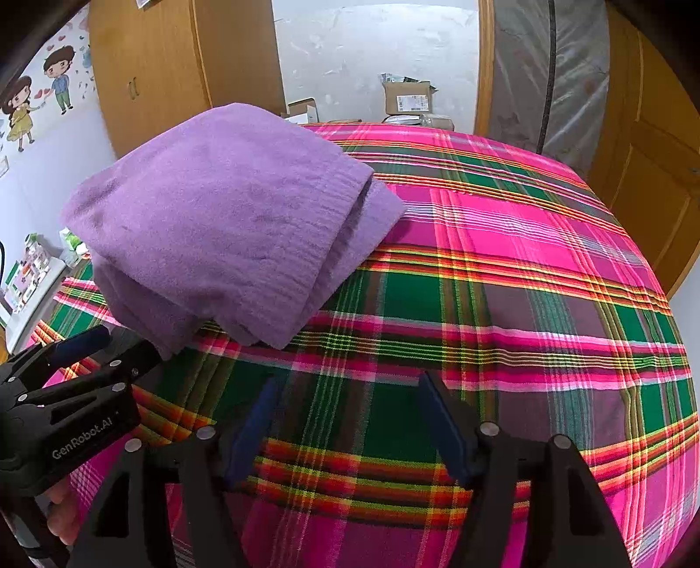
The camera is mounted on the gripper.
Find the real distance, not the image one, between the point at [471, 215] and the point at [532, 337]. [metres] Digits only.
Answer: 0.123
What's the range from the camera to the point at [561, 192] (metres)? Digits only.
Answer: 0.249
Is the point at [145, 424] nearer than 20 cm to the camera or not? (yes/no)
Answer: yes
